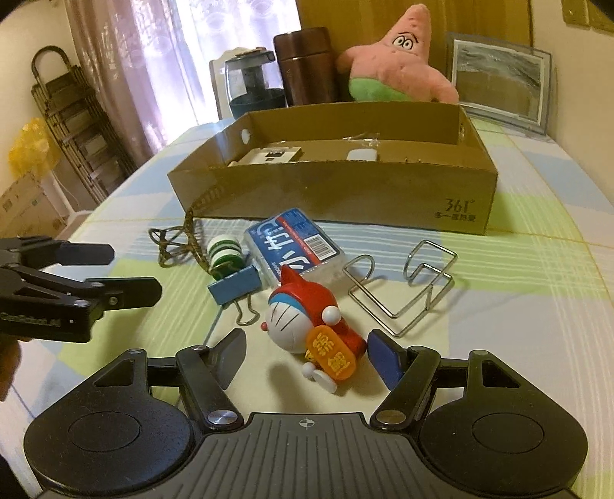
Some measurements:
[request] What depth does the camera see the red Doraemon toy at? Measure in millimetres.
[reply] About 135 mm.
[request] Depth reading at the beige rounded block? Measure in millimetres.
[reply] I can't tell, because I don't see any beige rounded block.
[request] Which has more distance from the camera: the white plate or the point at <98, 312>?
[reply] I can't answer that: there isn't a white plate in the photo.
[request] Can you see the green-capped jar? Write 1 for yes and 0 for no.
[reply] 0
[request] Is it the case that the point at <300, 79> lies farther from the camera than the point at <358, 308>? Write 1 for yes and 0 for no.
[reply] 1
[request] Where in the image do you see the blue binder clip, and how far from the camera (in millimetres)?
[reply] <236, 286>, 223 mm
